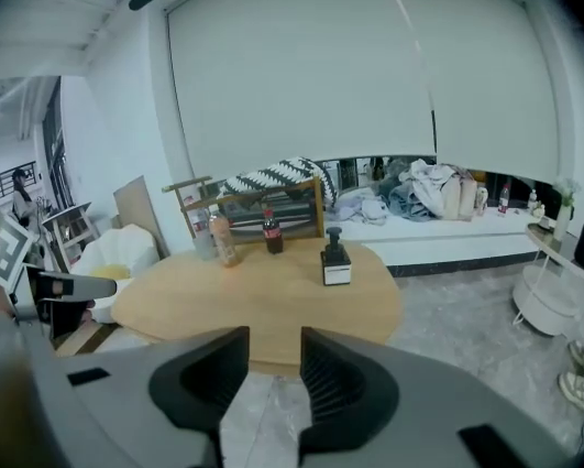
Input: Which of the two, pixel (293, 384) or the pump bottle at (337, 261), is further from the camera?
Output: pixel (293, 384)
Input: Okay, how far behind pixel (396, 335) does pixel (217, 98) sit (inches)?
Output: approx. 11.2 inches
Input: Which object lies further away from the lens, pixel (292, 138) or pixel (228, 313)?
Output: pixel (292, 138)
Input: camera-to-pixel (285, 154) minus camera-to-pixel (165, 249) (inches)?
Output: approx. -10.4 inches
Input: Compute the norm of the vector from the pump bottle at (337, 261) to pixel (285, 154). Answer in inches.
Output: approx. 34.4 inches
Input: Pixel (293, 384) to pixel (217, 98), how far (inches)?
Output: approx. 66.4 inches
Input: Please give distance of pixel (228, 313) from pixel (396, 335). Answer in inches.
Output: approx. 30.3 inches
